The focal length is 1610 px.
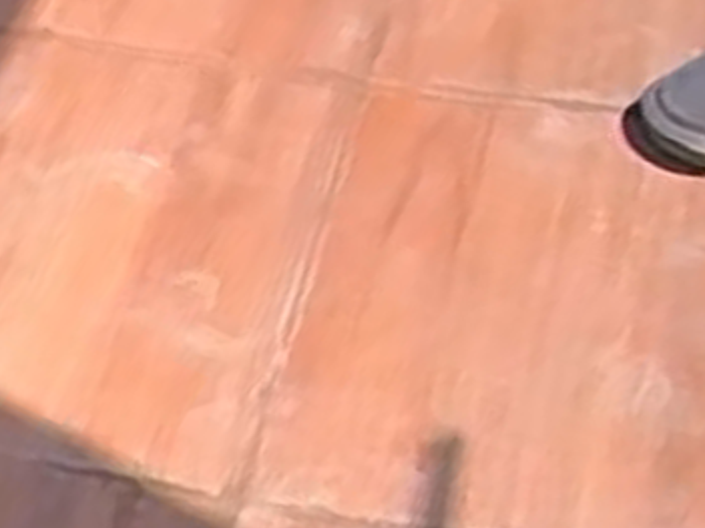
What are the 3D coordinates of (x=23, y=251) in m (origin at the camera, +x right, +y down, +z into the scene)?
(-0.246, -0.009, 1.193)

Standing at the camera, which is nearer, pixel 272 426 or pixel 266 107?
pixel 272 426

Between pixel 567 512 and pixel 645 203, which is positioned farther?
pixel 645 203

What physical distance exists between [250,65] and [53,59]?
162 mm

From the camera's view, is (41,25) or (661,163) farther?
(41,25)

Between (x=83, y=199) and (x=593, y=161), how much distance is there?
0.389m

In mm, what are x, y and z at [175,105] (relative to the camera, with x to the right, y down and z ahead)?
(-142, -127, 1287)

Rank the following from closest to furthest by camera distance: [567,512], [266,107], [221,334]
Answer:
1. [567,512]
2. [221,334]
3. [266,107]

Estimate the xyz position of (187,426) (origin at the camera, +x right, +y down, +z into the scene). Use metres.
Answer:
(-0.111, 0.110, 1.082)

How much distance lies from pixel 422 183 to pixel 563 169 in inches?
4.23

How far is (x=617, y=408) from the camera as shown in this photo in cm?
106.3

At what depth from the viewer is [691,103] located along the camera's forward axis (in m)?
1.222

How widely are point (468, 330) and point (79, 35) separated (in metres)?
0.441

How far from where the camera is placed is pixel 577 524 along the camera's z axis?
1019 mm

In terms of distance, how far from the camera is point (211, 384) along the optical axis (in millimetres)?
1099

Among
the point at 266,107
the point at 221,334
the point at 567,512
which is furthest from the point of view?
the point at 266,107

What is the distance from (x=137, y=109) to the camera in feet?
4.208

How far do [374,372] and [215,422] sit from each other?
0.123 metres

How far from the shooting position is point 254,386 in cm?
112.5

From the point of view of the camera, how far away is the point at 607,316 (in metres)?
1.121

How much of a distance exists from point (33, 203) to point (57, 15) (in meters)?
0.223

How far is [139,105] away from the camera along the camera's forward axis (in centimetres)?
129.2

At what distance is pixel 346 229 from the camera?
1.240 m
